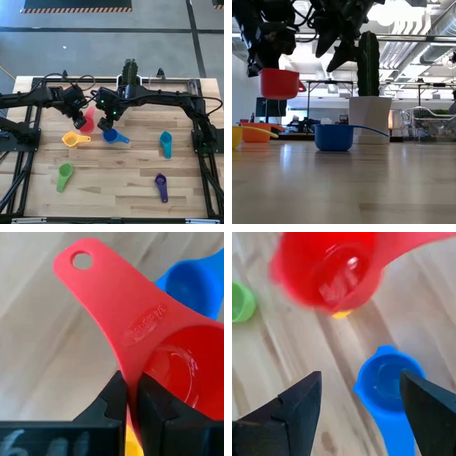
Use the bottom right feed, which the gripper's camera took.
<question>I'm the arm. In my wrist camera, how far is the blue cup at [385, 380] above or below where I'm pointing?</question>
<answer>down 8.2 cm</answer>
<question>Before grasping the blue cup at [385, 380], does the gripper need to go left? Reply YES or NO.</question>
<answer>NO</answer>
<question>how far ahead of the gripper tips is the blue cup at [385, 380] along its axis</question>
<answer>13.8 cm</answer>
